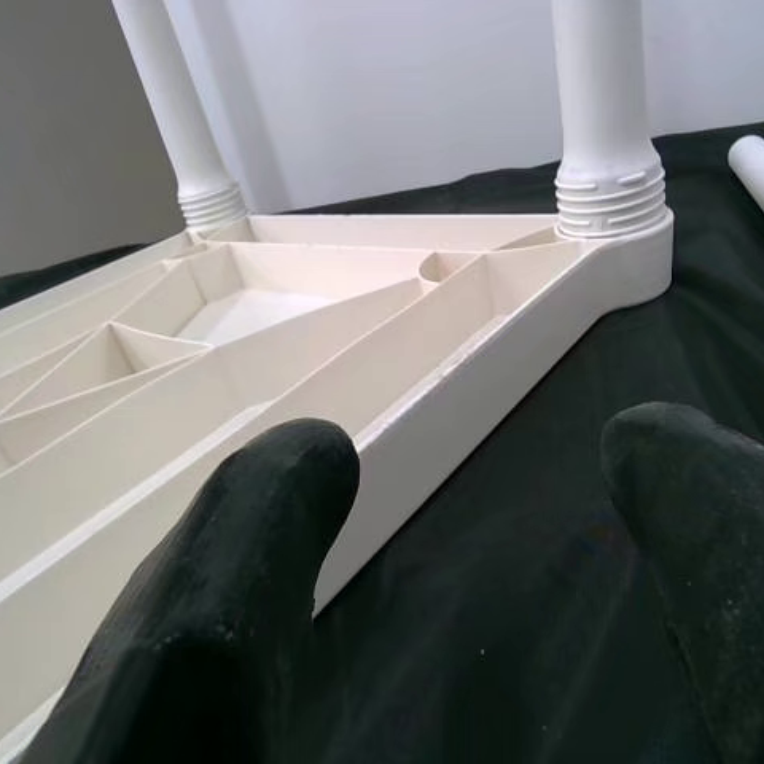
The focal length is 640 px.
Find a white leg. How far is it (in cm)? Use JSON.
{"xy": [209, 194], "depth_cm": 54.5}
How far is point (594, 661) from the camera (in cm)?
14.5
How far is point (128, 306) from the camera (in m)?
0.391
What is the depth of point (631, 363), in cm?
25.4
